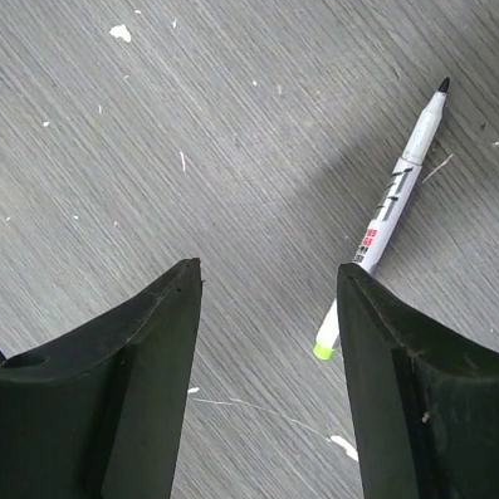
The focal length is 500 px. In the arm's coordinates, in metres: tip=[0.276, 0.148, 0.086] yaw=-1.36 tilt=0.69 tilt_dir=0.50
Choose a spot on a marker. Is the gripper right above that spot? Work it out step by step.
Marker: at (411, 162)
Spot straight below the gripper: (310, 216)
Error right in the image ≈ 0.043 m
Error up in the image ≈ 0.027 m
Image right, in the arm's axes = (cos(yaw), sin(yaw)) = (cos(-1.36), sin(-1.36)) = (0.209, -0.978)
Image up, in the arm's axes = (-sin(yaw), cos(yaw)) = (0.978, 0.209)
Move = error right × image right + error up × image up = 0.043 × (0.209, -0.978) + 0.027 × (0.978, 0.209) = (0.035, -0.036) m
Target = tip + move = (0.276, 0.148) + (0.035, -0.036) = (0.311, 0.112) m
Length of the move = √(0.035² + (-0.036)²) = 0.050 m
Lined up (within 0.02 m)? 0.050 ≥ 0.02, so no
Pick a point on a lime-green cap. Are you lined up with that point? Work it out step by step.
Lime-green cap: at (324, 352)
Spot straight below the gripper: (310, 216)
Error right in the image ≈ 0.009 m
Error up in the image ≈ -0.062 m
Image right, in the arm's axes = (cos(yaw), sin(yaw)) = (cos(-1.36), sin(-1.36)) = (0.209, -0.978)
Image up, in the arm's axes = (-sin(yaw), cos(yaw)) = (0.978, 0.209)
Move = error right × image right + error up × image up = 0.009 × (0.209, -0.978) + (-0.062) × (0.978, 0.209) = (-0.059, -0.022) m
Target = tip + move = (0.276, 0.148) + (-0.059, -0.022) = (0.217, 0.126) m
Length of the move = √((-0.059)² + (-0.022)²) = 0.063 m
Lined up (within 0.02 m)? 0.063 ≥ 0.02, so no
